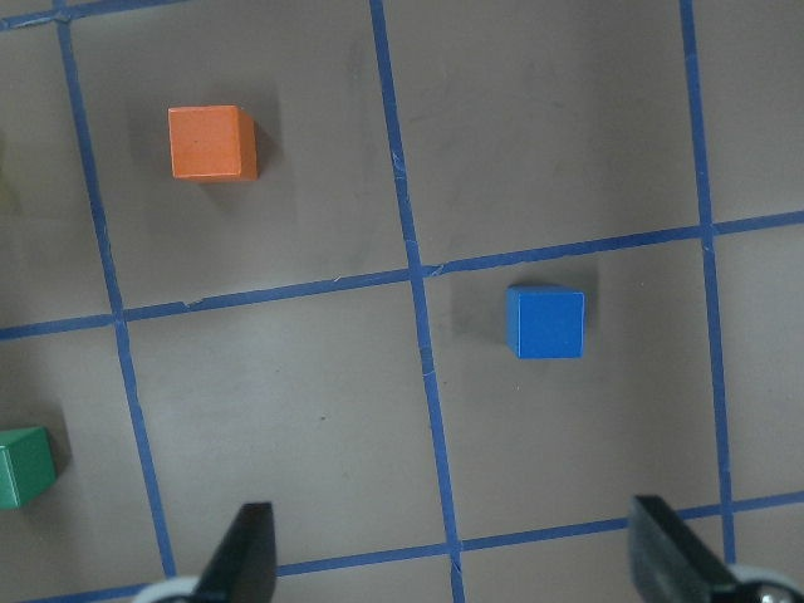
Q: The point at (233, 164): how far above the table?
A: 0.048 m
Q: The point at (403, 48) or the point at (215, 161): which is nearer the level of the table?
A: the point at (403, 48)
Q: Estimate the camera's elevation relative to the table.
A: 0.469 m
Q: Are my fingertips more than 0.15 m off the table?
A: yes
